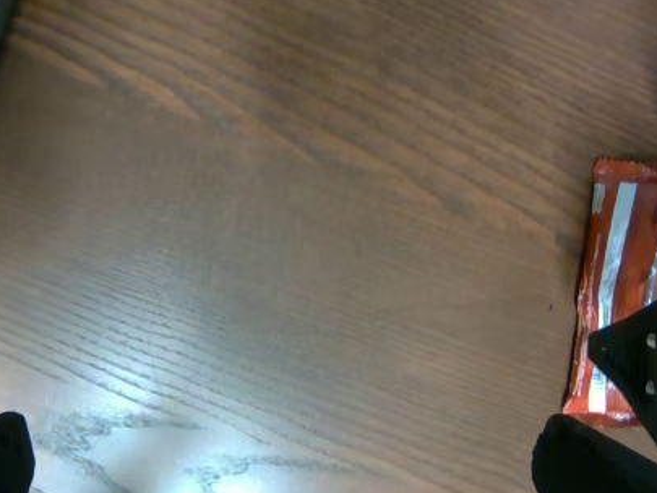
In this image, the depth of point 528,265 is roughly 14.2 inches.
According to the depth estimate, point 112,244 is 12.4 inches from the camera.
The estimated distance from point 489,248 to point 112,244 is 9.5 inches.
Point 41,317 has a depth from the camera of 12.2 inches.
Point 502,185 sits 14.0 inches from the camera.
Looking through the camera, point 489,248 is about 14.0 inches away.
